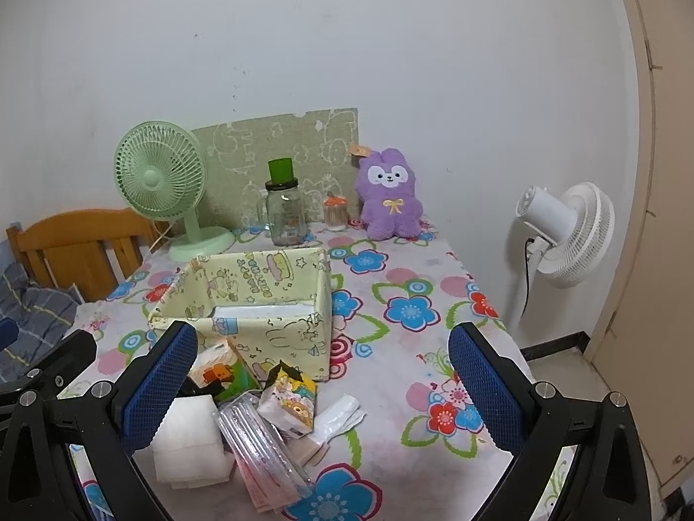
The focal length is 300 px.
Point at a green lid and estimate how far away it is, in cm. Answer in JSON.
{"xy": [281, 172], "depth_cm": 62.6}
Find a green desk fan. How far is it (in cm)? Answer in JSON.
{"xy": [158, 163], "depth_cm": 52.1}
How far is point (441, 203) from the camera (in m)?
0.773
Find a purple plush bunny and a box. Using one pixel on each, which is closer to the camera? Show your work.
Purple plush bunny: at (386, 179), depth ≈ 65.5 cm
Box: at (284, 277), depth ≈ 42.6 cm
Depths: 42.6 < 65.5
Answer: box
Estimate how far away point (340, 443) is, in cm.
24.2
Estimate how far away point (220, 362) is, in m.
0.266
